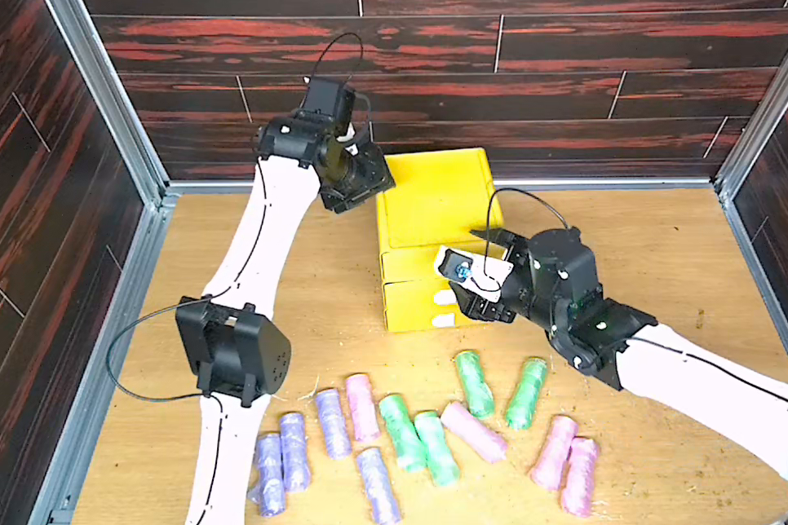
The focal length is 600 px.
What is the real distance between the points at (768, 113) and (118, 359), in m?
1.226
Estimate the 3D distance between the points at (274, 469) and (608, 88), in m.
0.846
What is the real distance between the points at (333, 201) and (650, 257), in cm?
62.9
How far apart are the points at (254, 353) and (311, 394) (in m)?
0.369
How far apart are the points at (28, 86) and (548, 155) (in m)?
0.903
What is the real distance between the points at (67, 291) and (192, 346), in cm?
48.0
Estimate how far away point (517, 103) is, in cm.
109.9
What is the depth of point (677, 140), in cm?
118.3
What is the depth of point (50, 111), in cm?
92.0
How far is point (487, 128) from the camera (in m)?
1.157
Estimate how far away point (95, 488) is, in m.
0.863
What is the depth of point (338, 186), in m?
0.794
